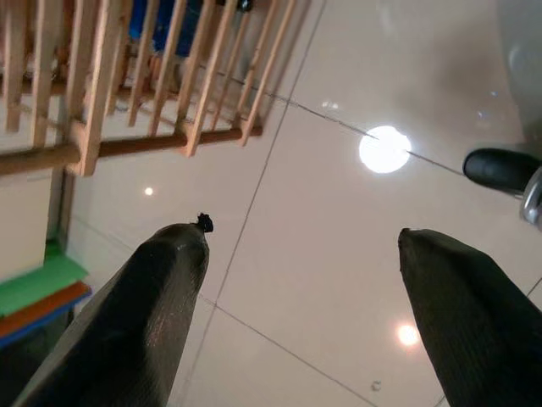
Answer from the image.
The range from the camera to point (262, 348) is 0.94 meters.
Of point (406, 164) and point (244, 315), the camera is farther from point (244, 315).
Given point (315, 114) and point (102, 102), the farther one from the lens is point (315, 114).
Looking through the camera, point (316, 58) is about 0.68 meters away.
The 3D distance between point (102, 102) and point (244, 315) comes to 0.73 meters.
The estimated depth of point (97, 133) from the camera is 0.34 meters.
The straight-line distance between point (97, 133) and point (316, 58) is 0.48 meters.
